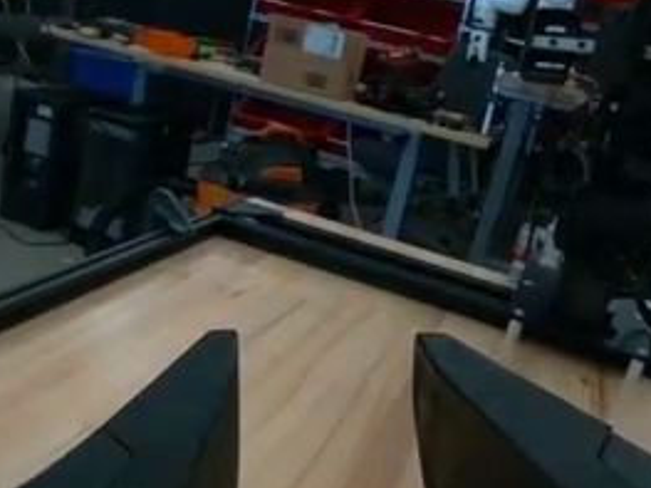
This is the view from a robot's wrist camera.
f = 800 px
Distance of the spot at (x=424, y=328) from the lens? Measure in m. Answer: 0.711 metres
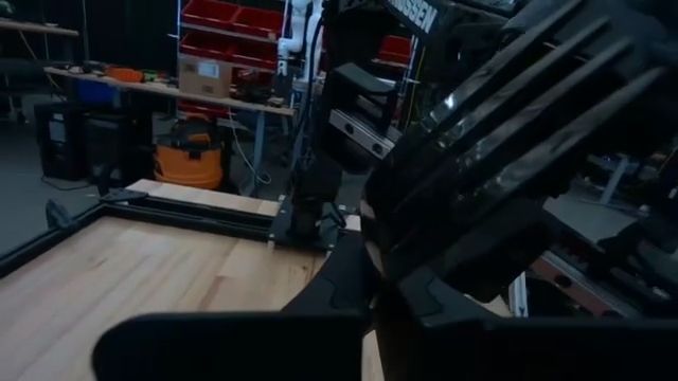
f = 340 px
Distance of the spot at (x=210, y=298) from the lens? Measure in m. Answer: 0.467 metres
